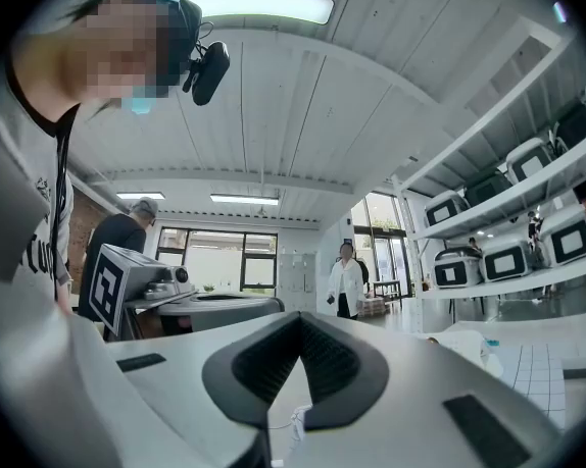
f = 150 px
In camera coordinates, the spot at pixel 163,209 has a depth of 331 cm.
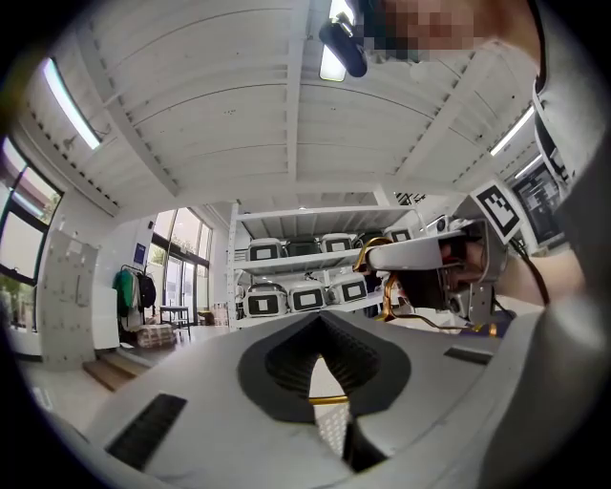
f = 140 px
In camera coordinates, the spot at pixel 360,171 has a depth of 211 cm.
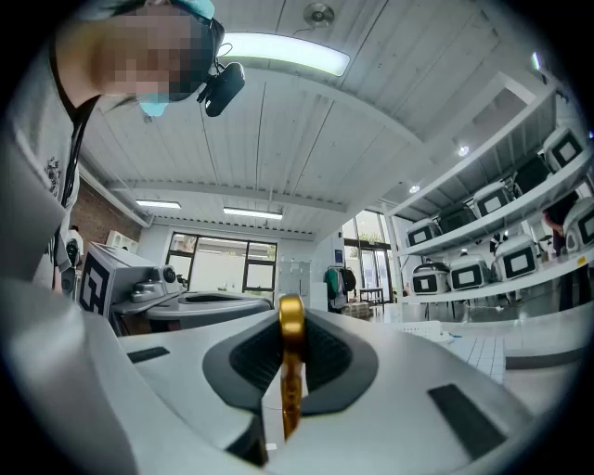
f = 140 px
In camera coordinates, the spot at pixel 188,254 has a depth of 342 cm.
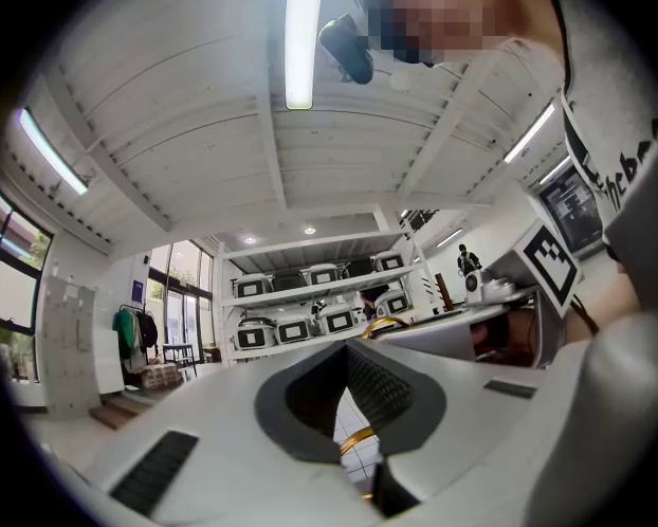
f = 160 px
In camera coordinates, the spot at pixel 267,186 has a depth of 183 cm.
